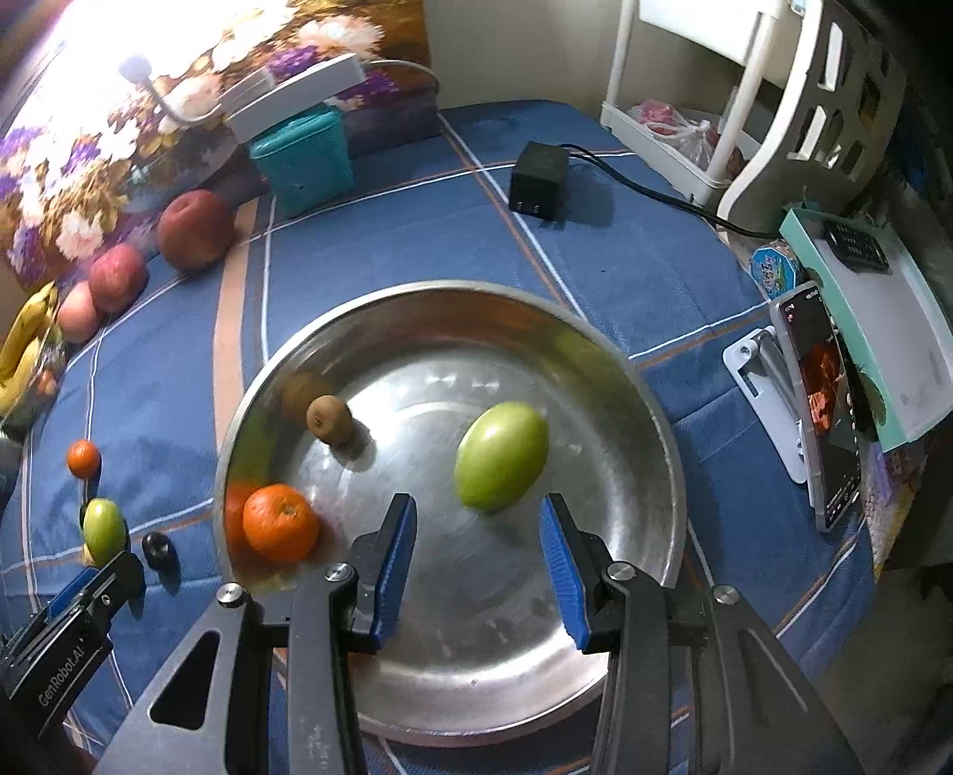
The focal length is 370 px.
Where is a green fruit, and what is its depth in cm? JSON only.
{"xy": [502, 456], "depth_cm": 16.0}
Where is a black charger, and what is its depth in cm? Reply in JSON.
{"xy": [539, 178], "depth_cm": 22.4}
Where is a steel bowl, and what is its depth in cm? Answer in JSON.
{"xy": [626, 388], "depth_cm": 17.4}
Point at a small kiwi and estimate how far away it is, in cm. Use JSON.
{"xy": [329, 418], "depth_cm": 17.9}
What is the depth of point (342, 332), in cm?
19.2
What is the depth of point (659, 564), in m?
0.143
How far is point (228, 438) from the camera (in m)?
0.163
